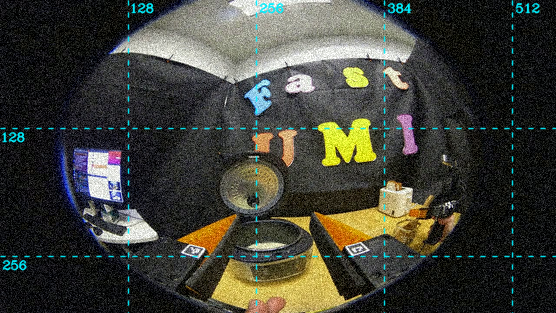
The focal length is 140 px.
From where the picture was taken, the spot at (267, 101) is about 36.8 inches away.
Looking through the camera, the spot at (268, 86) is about 37.3 inches away.
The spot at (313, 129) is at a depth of 31.0 inches.
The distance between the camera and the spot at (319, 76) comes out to 31.1 inches.
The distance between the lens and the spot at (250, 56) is 57.1 inches.
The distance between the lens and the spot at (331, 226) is 4.2 inches.
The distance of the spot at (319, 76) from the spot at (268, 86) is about 16.0 inches.
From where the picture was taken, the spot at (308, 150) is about 31.3 inches away.
